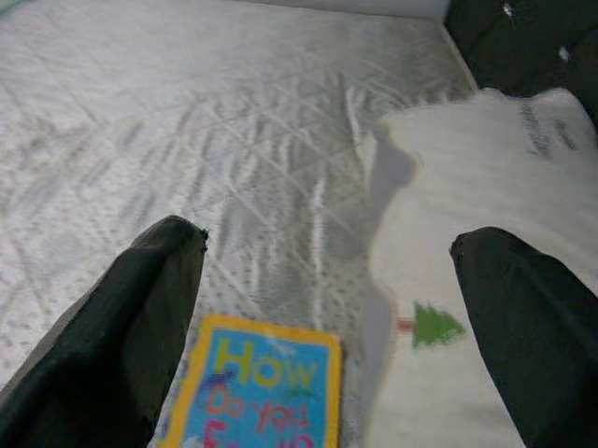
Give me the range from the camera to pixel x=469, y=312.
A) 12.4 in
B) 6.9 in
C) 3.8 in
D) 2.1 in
C)
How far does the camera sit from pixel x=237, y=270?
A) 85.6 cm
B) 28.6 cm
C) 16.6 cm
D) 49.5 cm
D)
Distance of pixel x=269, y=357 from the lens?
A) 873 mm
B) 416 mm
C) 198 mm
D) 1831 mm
B)
